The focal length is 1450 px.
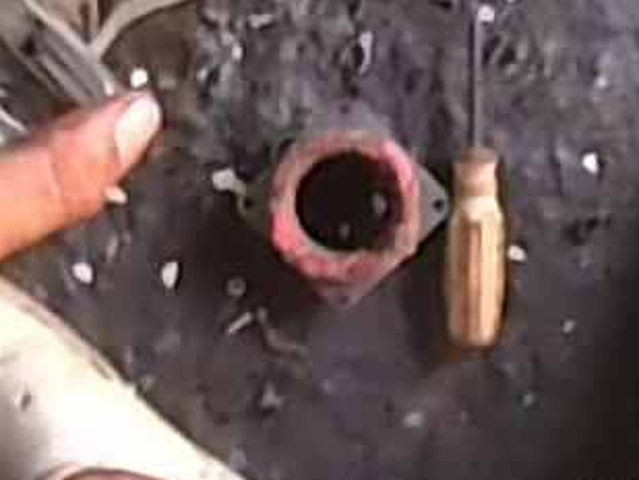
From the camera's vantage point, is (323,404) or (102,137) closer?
(102,137)

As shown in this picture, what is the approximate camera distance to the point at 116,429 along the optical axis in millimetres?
667

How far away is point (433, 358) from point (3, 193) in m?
0.424

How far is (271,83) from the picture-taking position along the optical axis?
709mm

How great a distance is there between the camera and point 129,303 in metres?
0.725

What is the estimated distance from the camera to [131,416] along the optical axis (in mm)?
681

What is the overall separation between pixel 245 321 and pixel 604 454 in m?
0.192

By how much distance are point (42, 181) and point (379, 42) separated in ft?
1.307

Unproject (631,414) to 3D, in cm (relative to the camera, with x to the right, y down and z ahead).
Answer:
(15.7, 8.8, 72.5)

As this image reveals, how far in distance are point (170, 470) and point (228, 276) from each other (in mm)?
109

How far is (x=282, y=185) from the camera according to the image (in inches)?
26.54

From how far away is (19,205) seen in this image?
12.88 inches

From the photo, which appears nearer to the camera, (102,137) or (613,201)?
(102,137)

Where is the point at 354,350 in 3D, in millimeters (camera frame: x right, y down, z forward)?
(18, 55, 723)

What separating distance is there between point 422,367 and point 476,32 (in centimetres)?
16.8

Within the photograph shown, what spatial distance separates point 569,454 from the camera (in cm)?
72.4

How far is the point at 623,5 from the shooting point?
0.701 meters

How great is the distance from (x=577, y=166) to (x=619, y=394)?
0.117 meters

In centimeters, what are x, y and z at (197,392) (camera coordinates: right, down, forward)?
(-6.1, 7.6, 73.1)

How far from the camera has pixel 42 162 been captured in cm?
33.0
